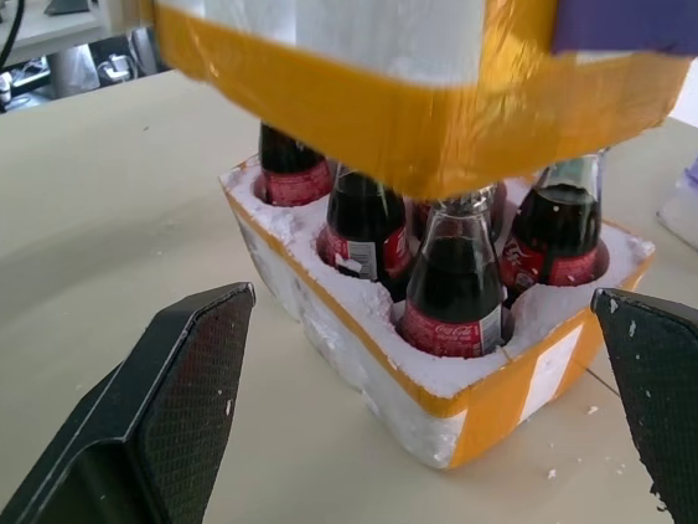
* **depth reading for the bottles located at 456,289:** 22.6 centimeters
* **depth reading for the spot at 398,359:** 23.9 centimeters
* **depth reading for the spot at 86,412:** 6.1 centimeters
* **depth reading for the spot at 676,426:** 7.4 centimeters
* **depth reading for the spot at 277,200:** 35.4 centimeters
* **depth reading for the spot at 523,293:** 27.1 centimeters
* **the spot at 440,420 camera distance:** 22.9 centimeters
